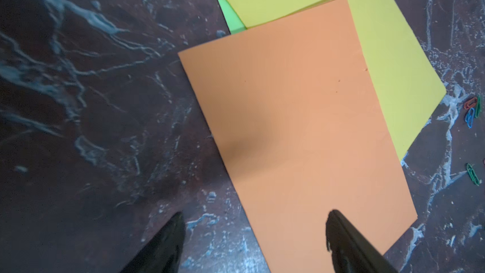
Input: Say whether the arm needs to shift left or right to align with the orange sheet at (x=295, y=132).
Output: Right.
